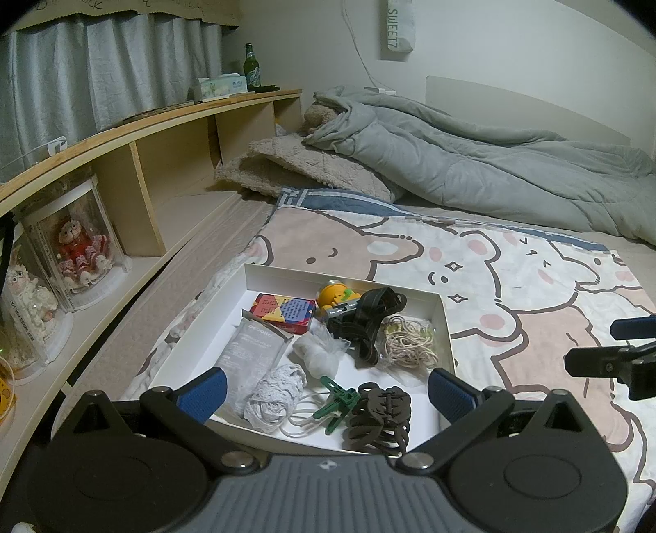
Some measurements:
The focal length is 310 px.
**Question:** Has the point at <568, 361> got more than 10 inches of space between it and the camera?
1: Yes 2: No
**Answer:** 2: No

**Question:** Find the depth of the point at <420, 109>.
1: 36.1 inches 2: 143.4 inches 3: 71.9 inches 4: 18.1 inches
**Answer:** 1: 36.1 inches

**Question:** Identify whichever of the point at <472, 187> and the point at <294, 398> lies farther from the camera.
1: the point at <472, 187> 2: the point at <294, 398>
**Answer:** 1: the point at <472, 187>

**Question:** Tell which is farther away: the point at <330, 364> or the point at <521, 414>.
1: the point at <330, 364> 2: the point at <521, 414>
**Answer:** 1: the point at <330, 364>

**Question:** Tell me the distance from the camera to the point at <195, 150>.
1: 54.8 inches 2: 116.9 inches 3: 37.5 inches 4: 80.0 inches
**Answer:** 3: 37.5 inches

